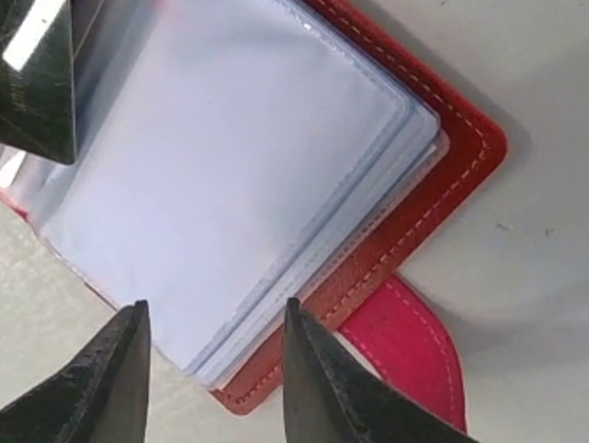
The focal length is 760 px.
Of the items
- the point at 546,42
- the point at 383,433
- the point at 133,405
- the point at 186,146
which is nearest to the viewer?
the point at 383,433

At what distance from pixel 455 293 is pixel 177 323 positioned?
0.225ft

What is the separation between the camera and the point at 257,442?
0.690 ft

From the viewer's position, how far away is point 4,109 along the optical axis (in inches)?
7.03

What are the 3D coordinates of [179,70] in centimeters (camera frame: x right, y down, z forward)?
(-2.6, -3.3, 16.4)

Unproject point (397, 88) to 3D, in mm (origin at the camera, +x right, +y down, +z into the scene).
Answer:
(20, -26, 150)

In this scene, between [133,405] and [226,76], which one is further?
[226,76]

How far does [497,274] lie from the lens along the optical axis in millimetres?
167

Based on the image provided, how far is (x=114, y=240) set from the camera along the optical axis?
0.618 ft

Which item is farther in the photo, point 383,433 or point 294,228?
point 294,228

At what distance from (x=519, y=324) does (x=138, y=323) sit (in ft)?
0.284

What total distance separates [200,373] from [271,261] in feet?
0.139

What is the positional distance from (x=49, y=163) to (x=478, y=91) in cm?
10.4

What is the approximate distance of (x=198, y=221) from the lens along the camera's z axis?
0.176m

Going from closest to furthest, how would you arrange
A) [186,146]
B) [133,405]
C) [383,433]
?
[383,433], [133,405], [186,146]

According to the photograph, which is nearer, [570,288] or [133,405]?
[133,405]

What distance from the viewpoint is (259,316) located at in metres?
0.179

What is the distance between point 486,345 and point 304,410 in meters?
0.079

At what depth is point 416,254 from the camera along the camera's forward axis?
0.563 ft

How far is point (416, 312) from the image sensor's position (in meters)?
0.173

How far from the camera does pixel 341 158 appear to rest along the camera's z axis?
0.157 metres

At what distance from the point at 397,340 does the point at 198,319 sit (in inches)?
1.92

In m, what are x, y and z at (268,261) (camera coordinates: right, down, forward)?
(-0.006, 0.009, 0.172)
